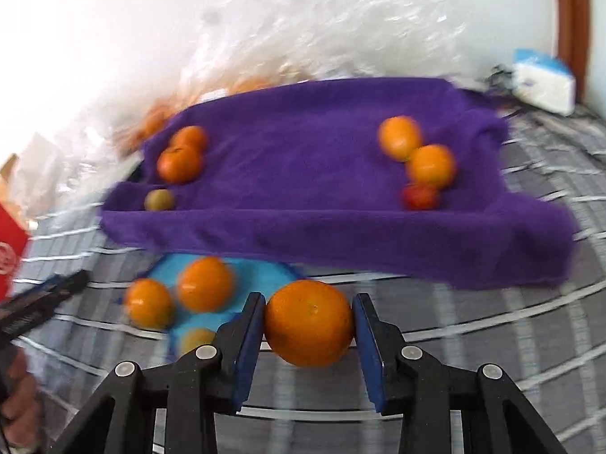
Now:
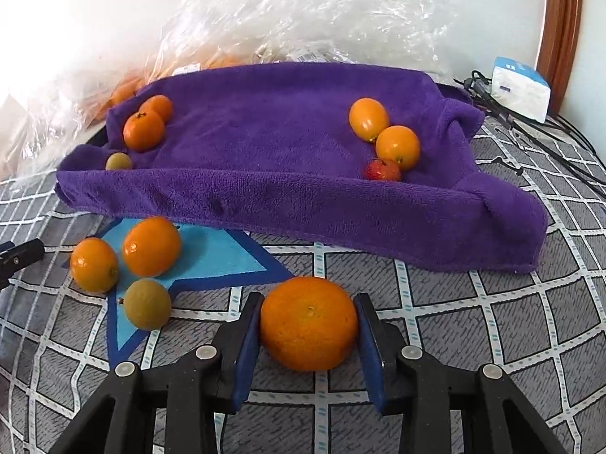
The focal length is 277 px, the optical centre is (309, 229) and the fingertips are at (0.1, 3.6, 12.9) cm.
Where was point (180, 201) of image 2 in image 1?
[227, 238]
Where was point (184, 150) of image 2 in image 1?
[224, 181]
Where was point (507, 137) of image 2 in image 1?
[533, 139]
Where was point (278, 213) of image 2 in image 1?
[323, 245]
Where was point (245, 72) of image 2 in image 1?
[274, 94]
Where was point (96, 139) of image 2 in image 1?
[134, 176]
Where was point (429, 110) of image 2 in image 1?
[458, 121]
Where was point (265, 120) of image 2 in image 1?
[300, 144]
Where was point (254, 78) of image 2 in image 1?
[284, 99]
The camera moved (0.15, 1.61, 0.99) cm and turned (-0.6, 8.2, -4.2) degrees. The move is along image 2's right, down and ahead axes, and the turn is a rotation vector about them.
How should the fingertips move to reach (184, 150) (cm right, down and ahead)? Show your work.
Same point in image 1: (224, 181)
Lens distortion: too large to triangulate
Depth by eye ≈ 21.4 cm
Right of the camera ≈ -10.7 cm
Down from the camera ≈ -6.8 cm
From the fingertips = (right, down, depth) − fingertips = (-10.7, -6.8, 21.4) − (0.1, 3.6, 12.9) = (-10.8, -10.4, 8.5) cm
Would the fingertips close on that exact spot? no
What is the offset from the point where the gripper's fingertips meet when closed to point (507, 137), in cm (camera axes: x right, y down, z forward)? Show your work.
Same point in image 1: (533, 139)
Lens distortion: too large to triangulate
Depth by eye ≈ 22.0 cm
Right of the camera ≈ 20.4 cm
Down from the camera ≈ -9.5 cm
From the fingertips = (right, down, depth) − fingertips = (20.4, -9.5, 22.0) − (0.1, 3.6, 12.9) = (20.3, -13.1, 9.1) cm
Would the fingertips close on that exact spot? no
